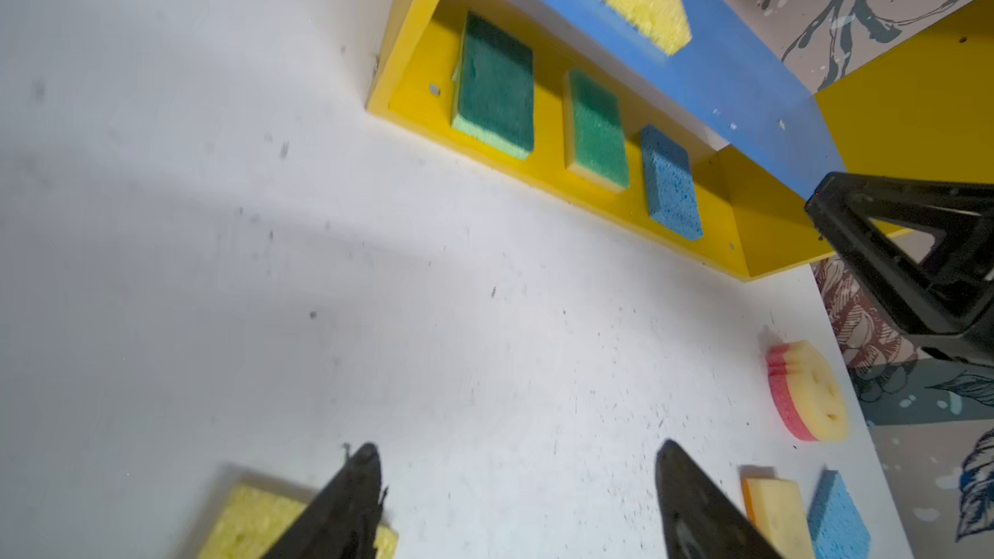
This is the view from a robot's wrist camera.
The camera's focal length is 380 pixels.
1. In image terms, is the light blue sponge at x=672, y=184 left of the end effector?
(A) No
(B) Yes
A
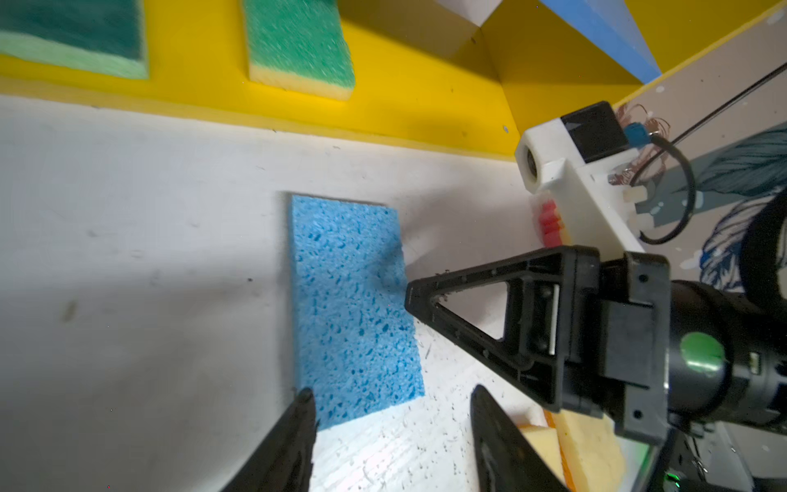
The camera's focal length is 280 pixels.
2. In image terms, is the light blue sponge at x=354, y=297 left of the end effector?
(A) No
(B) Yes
B
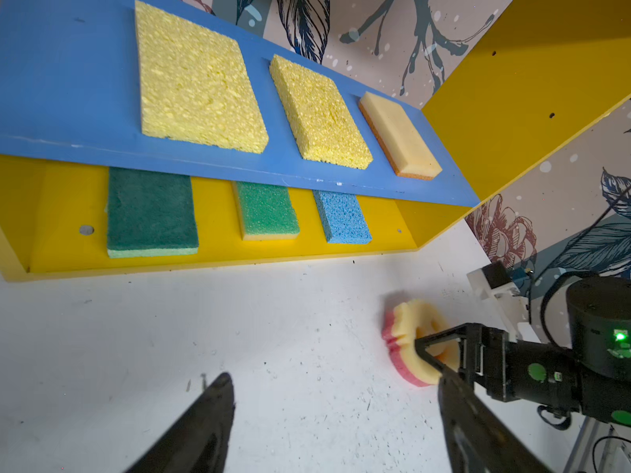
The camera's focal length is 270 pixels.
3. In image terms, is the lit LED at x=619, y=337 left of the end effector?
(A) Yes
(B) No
B
